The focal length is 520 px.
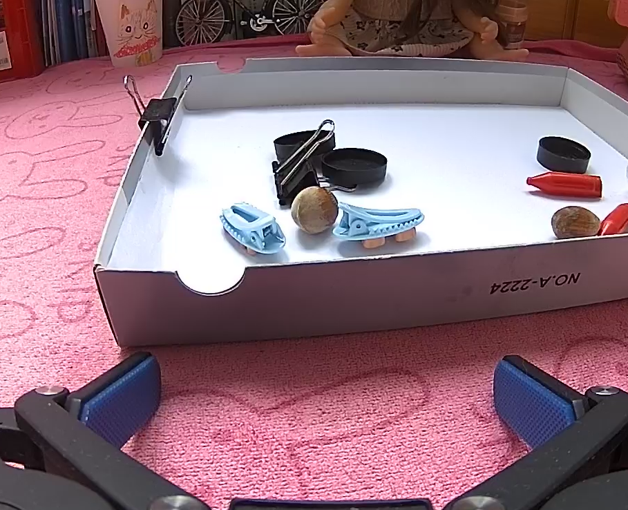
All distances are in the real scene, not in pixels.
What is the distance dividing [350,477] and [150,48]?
0.459 meters

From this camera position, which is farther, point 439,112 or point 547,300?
point 439,112

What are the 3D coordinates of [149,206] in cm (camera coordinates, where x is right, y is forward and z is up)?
(-7.1, 21.4, 2.1)

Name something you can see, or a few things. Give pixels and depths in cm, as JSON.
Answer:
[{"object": "shallow white box", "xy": [472, 287], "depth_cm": 16.5}, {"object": "black binder clip", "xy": [300, 166], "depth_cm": 24.1}]

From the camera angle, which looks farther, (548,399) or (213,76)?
(213,76)

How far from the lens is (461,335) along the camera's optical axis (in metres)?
0.173

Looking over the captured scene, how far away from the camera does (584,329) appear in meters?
0.174

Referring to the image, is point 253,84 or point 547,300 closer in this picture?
point 547,300

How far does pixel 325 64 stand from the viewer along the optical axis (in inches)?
13.36

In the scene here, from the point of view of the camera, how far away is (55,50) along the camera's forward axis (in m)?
0.492

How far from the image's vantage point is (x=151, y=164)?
23.8 centimetres

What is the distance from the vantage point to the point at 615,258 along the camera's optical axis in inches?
6.59

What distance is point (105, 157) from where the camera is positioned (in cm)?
29.2

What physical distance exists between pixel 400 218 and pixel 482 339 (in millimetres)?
64

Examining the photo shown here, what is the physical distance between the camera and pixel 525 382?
119 mm

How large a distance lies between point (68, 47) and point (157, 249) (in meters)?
0.424

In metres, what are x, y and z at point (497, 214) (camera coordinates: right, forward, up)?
(0.088, 0.237, 0.019)

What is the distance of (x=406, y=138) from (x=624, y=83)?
32.0 centimetres
